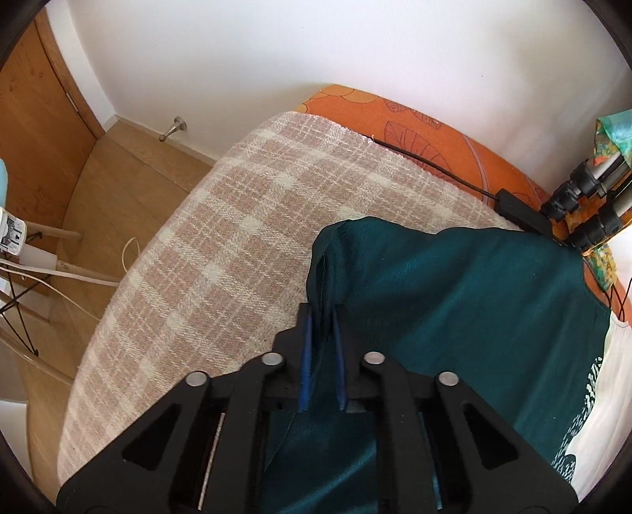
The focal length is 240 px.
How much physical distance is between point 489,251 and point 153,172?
2.777ft

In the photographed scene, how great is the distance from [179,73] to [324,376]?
0.52 metres

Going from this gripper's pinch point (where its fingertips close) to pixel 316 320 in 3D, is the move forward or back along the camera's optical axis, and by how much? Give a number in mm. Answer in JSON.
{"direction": "back", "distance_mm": 21}

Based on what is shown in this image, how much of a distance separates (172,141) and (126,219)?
0.892 ft

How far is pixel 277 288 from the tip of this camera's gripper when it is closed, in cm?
2.7

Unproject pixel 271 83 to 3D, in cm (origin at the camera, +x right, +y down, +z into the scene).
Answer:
(-5.9, -21.7, 25.9)

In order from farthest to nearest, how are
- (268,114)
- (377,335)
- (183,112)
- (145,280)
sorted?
(183,112) > (268,114) > (145,280) > (377,335)

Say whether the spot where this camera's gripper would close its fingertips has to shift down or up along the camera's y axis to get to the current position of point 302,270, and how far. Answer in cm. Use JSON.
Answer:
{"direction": "up", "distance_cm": 2.4}

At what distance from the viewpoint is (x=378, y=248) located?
0.430ft

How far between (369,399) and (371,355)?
1.6cm

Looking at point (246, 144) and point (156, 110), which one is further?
point (156, 110)

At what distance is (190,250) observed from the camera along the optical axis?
14.4 centimetres

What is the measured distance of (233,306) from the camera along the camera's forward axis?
0.13m

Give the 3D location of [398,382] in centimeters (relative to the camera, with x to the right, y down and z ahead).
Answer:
(2.4, 3.9, 6.1)

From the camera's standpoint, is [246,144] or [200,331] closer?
[200,331]

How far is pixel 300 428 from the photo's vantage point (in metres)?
0.09

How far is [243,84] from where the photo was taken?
28.3 centimetres

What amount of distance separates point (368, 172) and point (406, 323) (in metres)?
0.11

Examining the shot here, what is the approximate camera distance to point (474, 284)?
0.12 m

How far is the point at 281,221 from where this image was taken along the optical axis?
15.1 centimetres

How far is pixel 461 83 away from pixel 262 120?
0.29 m

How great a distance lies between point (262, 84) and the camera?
268 millimetres

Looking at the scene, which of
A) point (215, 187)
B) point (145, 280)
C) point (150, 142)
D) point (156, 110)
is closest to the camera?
point (145, 280)

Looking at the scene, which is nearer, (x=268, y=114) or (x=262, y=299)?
(x=262, y=299)

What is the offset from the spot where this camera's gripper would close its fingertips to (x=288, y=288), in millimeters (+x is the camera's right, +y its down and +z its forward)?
(-17, -15, 5)

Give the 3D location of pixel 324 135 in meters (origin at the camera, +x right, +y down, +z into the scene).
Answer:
(0.007, -0.091, 0.179)

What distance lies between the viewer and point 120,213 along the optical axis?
1.852ft
